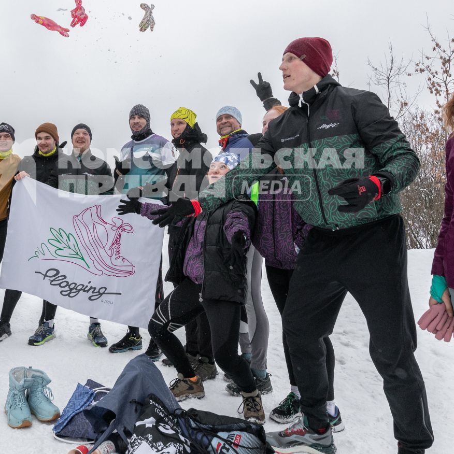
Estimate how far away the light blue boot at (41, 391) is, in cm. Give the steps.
Edges: (32, 368), (48, 422)
Actual size ≈ 37.6 cm
Size in the image = √((48 - 32)² + (422 - 368)²) = 56 px
Focal length ≈ 430 px
Depth = focal length · actual size / size in the image = 430 · 37.6 / 56 = 288.7 cm
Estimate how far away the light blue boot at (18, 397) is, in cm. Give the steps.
Edges: (13, 368), (19, 428)
Actual size ≈ 39.1 cm
Size in the image = √((19 - 13)² + (428 - 368)²) = 60 px
Depth = focal length · actual size / size in the image = 430 · 39.1 / 60 = 280.2 cm
